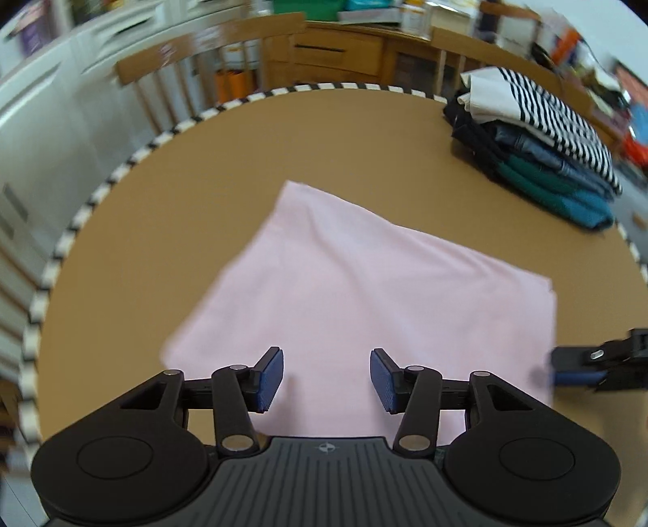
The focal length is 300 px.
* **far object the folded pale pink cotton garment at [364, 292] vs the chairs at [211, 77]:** The chairs
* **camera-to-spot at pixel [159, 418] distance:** 2.4 inches
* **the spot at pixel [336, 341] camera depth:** 9.1 inches
